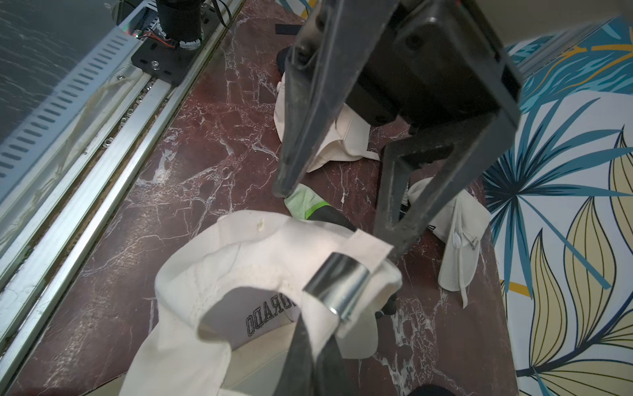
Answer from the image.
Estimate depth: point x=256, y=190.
Looks like 0.36m.
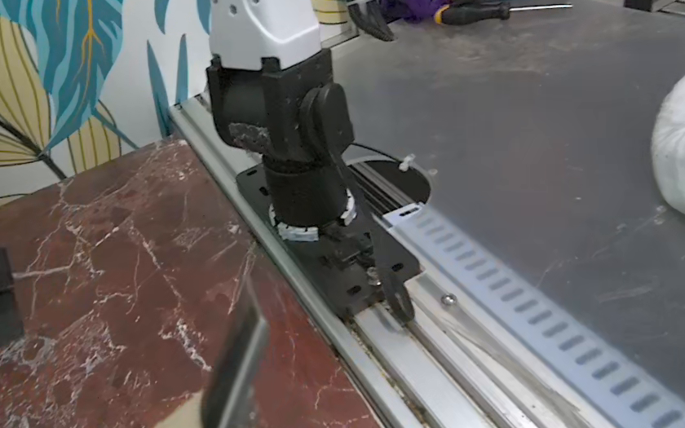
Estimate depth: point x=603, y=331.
Looks like 0.37m.
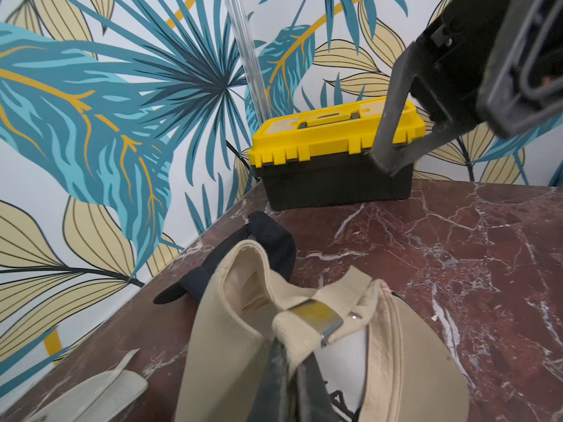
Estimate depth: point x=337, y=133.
Looks like 0.46m.
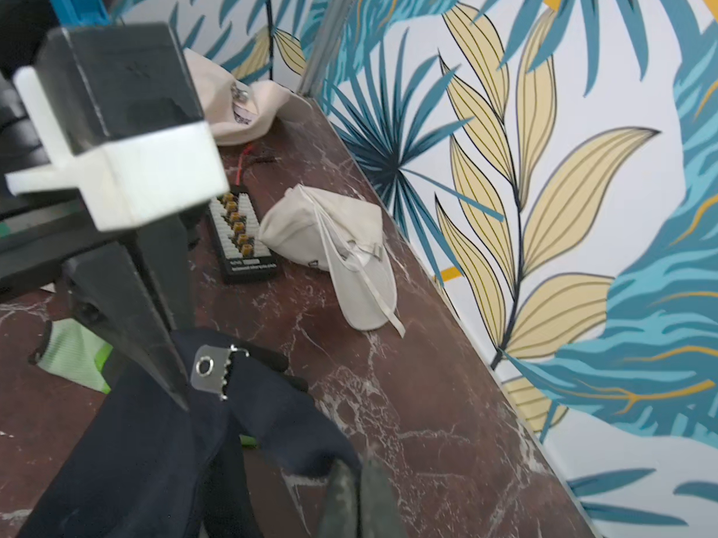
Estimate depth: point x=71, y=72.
Looks like 0.09m.
